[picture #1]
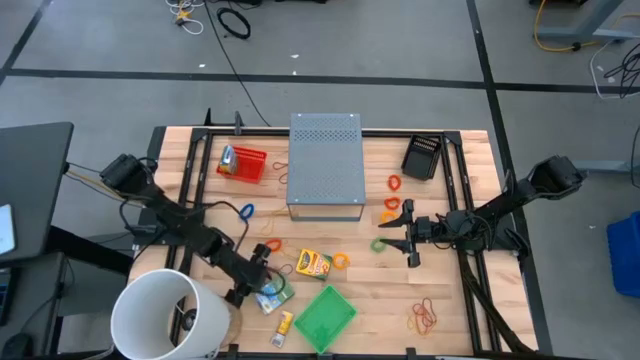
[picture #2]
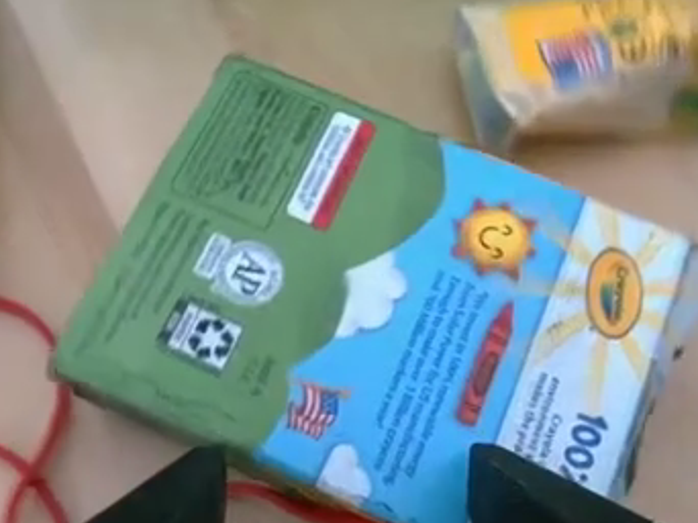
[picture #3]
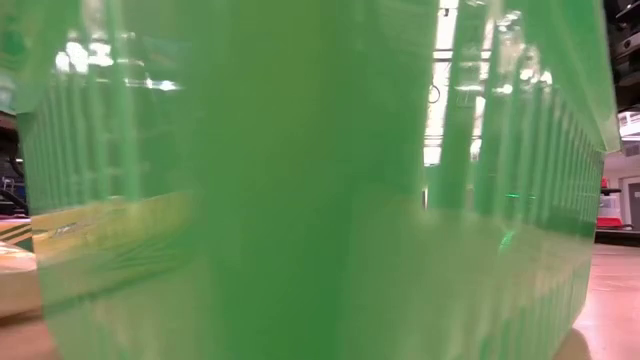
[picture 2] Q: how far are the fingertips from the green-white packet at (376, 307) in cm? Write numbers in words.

three centimetres

